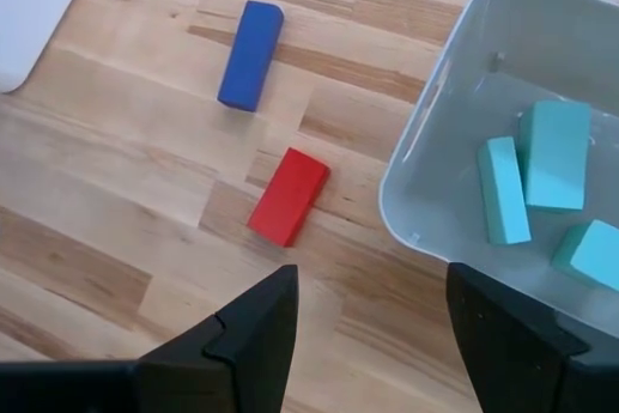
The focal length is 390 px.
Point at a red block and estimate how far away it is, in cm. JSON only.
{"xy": [297, 182], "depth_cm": 25.6}
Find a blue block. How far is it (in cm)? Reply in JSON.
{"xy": [262, 18], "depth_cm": 27.3}
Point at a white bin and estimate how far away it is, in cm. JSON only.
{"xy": [539, 48], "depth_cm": 21.9}
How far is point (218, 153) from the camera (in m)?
0.28
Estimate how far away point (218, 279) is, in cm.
27.5
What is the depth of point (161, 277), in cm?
28.1
